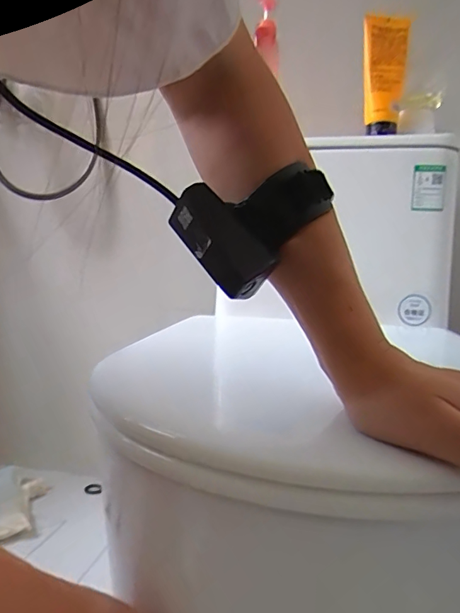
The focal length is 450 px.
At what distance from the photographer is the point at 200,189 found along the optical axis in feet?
0.893

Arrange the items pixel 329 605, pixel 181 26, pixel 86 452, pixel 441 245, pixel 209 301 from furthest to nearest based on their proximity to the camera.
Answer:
1. pixel 86 452
2. pixel 209 301
3. pixel 441 245
4. pixel 329 605
5. pixel 181 26

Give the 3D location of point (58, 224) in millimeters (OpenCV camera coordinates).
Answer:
(-389, -186, 1025)

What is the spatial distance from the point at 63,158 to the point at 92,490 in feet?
2.378

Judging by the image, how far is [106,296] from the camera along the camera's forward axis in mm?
993

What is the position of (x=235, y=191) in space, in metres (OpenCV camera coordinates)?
(0.003, -0.071, 0.278)

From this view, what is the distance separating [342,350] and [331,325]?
0.016 metres

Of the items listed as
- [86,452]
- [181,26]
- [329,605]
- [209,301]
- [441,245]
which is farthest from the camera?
[86,452]

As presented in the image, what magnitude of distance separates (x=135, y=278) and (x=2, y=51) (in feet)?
2.382

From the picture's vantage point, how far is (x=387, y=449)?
0.221 metres

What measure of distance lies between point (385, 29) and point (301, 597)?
75.0cm

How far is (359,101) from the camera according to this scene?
2.345ft

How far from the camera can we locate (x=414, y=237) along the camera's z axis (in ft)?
2.178

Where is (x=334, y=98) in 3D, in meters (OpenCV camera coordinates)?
(0.171, -0.341, 0.740)

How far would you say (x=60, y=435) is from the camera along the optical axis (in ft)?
3.354

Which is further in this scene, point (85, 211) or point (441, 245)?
point (85, 211)

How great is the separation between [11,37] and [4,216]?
0.918m

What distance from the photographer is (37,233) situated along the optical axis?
104.0 cm

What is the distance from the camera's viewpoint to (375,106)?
694mm

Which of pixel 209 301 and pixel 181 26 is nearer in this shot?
pixel 181 26

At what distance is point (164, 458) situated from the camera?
0.782 ft

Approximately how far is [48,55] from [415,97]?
680 mm

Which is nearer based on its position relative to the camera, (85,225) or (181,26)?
(181,26)
